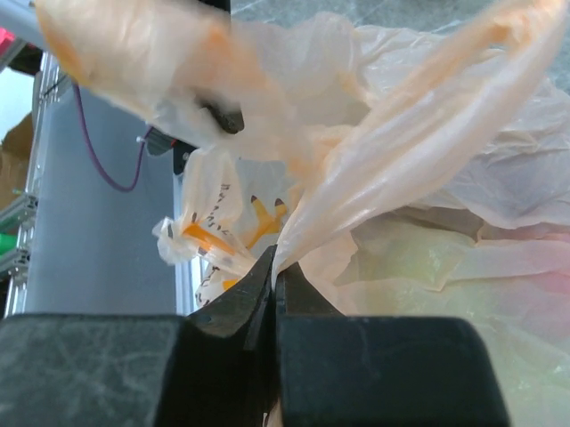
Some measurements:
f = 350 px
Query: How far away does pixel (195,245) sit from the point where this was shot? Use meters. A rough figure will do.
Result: 0.21m
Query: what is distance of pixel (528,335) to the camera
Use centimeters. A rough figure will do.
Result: 24cm
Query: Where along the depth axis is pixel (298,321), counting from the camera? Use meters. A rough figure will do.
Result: 0.03m
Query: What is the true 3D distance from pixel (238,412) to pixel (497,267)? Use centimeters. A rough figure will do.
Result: 25cm
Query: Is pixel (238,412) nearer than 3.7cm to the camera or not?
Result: No
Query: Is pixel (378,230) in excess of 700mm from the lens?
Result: No
